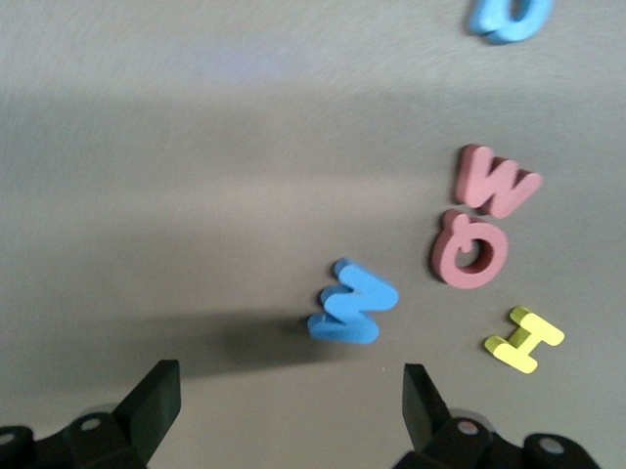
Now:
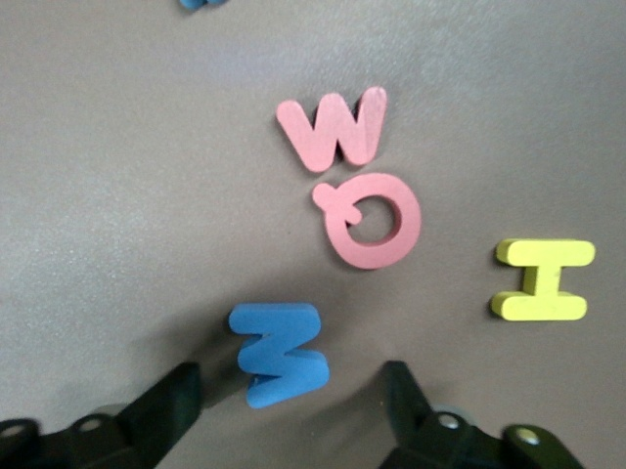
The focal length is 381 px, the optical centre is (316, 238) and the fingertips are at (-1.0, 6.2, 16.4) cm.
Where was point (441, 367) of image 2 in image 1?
[432, 363]
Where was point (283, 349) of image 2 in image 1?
[360, 307]
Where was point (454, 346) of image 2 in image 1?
[448, 354]
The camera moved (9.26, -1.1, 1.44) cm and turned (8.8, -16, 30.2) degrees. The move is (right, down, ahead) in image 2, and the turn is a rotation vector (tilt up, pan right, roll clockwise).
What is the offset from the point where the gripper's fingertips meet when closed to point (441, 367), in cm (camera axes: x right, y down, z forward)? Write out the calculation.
In image 1: (432, 363)
Lens distortion: small
With the camera's turn undone = (432, 363) rotated by (-8.8, 16, -30.2) degrees = (648, 330)
Shift in x = 648 - 441 = 207 px
Pixels from centre = 648 - 316 = 332 px
Depth = (focal length * move right - pixels from centre * move ahead) / shift = (381 * 9.26 - 332 * 1.44) / 207 = (3528.06 - 478.08) / 207 = 3049.98 / 207 = 14.7 cm
Right of the camera = (x - centre x) * depth / focal length = (441 - 316) * 14.7 / 381 = 4.8 cm
Down from the camera = (y - centre y) * depth / focal length = (367 - 238) * 14.7 / 381 = 5.0 cm
From the fingertips = (right, down, depth) - fingertips = (4.8, 5.0, 14.7) - (-1.0, 6.2, 16.4) = (5.8, -1.2, -1.7) cm
Between the fingers? no
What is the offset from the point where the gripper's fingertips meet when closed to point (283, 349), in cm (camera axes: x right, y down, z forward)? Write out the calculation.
In image 1: (360, 307)
Lens distortion: small
With the camera's turn undone = (360, 307) rotated by (-8.8, 16, -30.2) degrees = (523, 310)
Shift in x = 523 - 283 = 240 px
Pixels from centre = 523 - 316 = 207 px
Depth = (focal length * move right - pixels from centre * move ahead) / shift = (381 * 9.26 - 207 * 1.44) / 240 = (3528.06 - 298.08) / 240 = 3229.98 / 240 = 13.5 cm
Right of the camera = (x - centre x) * depth / focal length = (283 - 316) * 13.5 / 381 = -1.2 cm
Down from the camera = (y - centre y) * depth / focal length = (349 - 238) * 13.5 / 381 = 3.9 cm
From the fingertips = (right, down, depth) - fingertips = (-1.2, 3.9, 13.5) - (-1.0, 6.2, 16.4) = (-0.2, -2.3, -2.9) cm
Between the fingers? no
